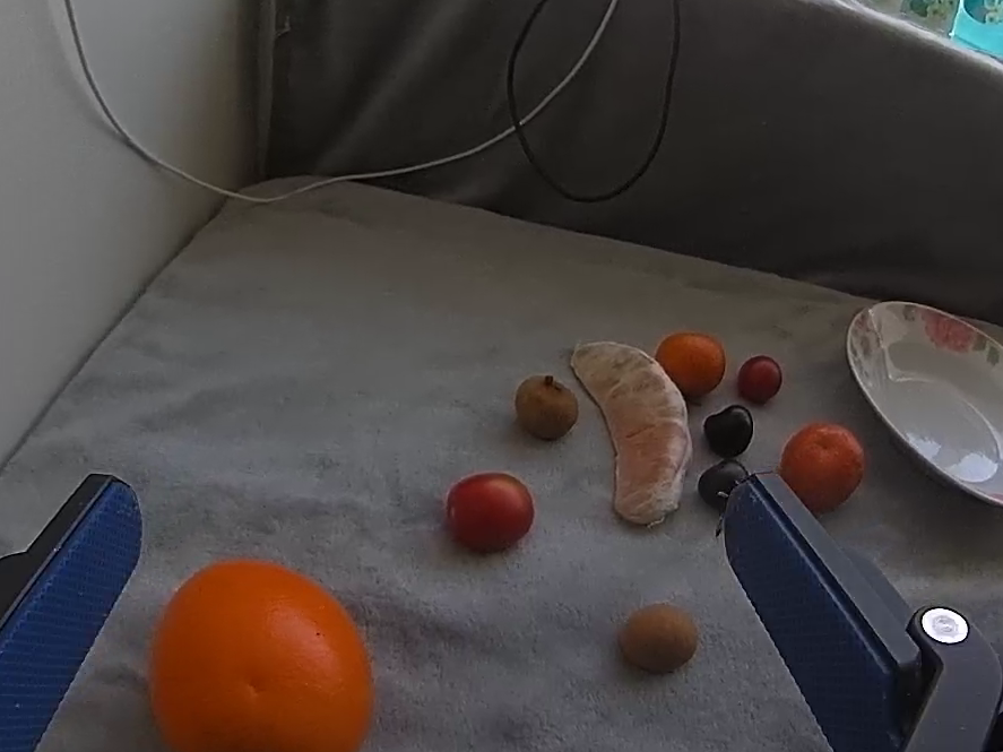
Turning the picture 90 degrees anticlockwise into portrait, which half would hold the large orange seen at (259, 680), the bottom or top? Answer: bottom
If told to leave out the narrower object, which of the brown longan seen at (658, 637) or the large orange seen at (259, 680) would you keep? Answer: the large orange
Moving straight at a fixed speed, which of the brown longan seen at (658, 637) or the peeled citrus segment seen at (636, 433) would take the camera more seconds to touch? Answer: the peeled citrus segment
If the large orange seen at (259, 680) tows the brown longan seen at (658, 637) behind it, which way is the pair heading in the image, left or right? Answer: left
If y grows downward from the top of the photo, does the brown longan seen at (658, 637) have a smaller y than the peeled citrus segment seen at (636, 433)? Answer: no
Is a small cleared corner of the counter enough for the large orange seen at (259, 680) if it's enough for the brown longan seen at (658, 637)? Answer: no
